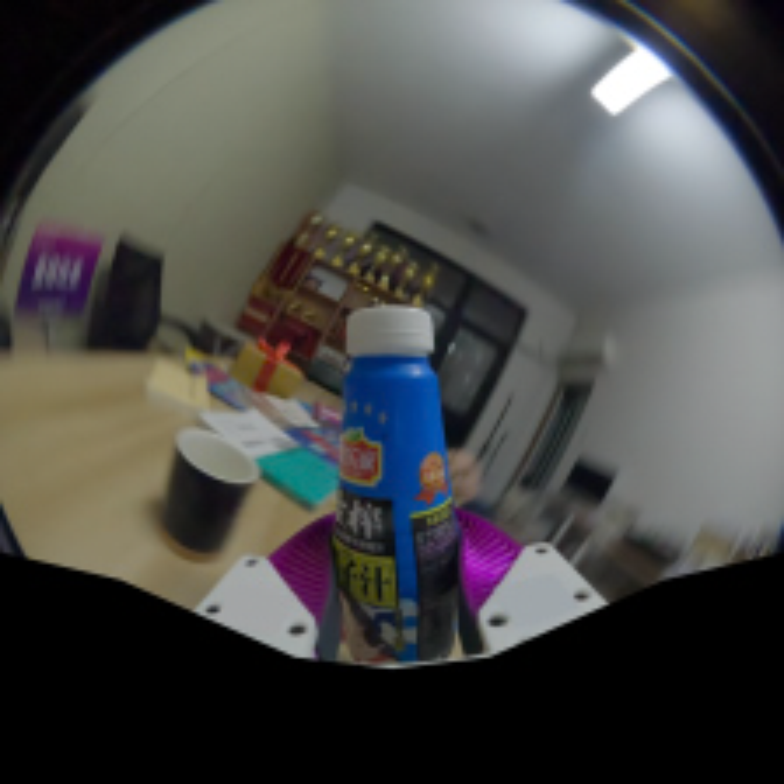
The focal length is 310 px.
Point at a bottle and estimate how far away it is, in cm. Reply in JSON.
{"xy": [386, 474], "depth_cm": 9.2}
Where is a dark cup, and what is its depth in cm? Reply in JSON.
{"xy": [208, 491], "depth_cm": 19.1}
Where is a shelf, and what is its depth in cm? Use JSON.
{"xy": [351, 274], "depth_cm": 328.7}
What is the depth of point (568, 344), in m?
3.72
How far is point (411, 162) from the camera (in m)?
2.52
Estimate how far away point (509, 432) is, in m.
3.88
